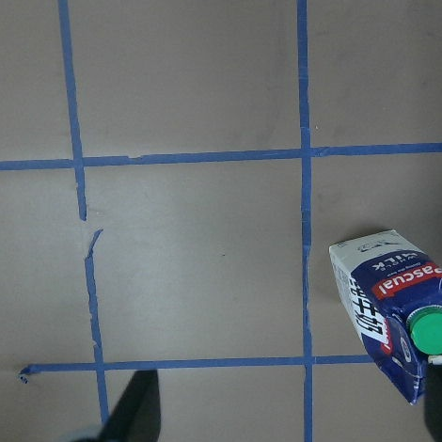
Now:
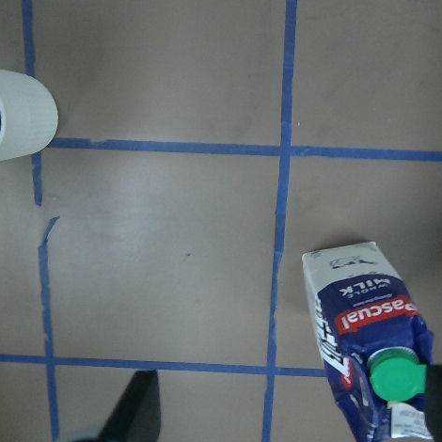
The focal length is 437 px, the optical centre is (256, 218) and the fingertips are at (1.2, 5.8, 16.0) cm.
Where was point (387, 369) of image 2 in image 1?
[425, 325]
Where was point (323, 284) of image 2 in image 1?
[355, 265]
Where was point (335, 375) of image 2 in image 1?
[375, 345]
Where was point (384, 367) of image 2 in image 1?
[422, 323]
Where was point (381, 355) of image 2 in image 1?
[418, 314]
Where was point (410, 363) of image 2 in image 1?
out of view
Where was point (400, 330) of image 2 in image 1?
[432, 290]
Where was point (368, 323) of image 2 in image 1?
[403, 288]
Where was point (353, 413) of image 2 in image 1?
[396, 373]
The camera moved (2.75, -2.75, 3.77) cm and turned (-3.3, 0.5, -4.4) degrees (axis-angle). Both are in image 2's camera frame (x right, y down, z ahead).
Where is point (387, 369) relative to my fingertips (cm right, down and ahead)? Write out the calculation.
Same point in image 1: (425, 325)
Lens distortion: small
Corrected for the turn = (425, 325) rotated by (3.3, -0.5, 4.4) degrees = (411, 311)
Parallax in y = 311 - 369 = -58 px
Pixels from centre = 311 - 218 = 93 px
Depth = (focal length * move down - pixels from centre * move ahead) / parallax = (437 * (-2.75) - 93 * 3.77) / (-58) = (-1201.75 - 350.61) / (-58) = -1552.36 / (-58) = 26.8 cm
Right of the camera = (x - centre x) * depth / focal length = (387 - 256) * 26.8 / 437 = 8.0 cm
Down from the camera = (y - centre y) * depth / focal length = (369 - 218) * 26.8 / 437 = 9.3 cm
Offset = (right, down, depth) - fingertips = (8.0, 9.3, 26.8) - (1.2, 5.8, 16.0) = (6.8, 3.5, 10.8) cm
Between the fingers? no
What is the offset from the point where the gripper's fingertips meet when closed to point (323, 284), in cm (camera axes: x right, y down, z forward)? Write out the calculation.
Same point in image 1: (355, 265)
Lens distortion: small
Corrected for the turn = (355, 265) rotated by (3.3, -0.5, 4.4) degrees = (348, 247)
Parallax in y = 247 - 284 = -37 px
Pixels from centre = 247 - 218 = 29 px
Depth = (focal length * move down - pixels from centre * move ahead) / parallax = (437 * (-2.75) - 29 * 3.77) / (-37) = (-1201.75 - 109.33) / (-37) = -1311.08 / (-37) = 35.4 cm
Right of the camera = (x - centre x) * depth / focal length = (323 - 256) * 35.4 / 437 = 5.4 cm
Down from the camera = (y - centre y) * depth / focal length = (284 - 218) * 35.4 / 437 = 5.3 cm
Offset = (right, down, depth) - fingertips = (5.4, 5.3, 35.4) - (1.2, 5.8, 16.0) = (4.2, -0.5, 19.4) cm
Between the fingers? no
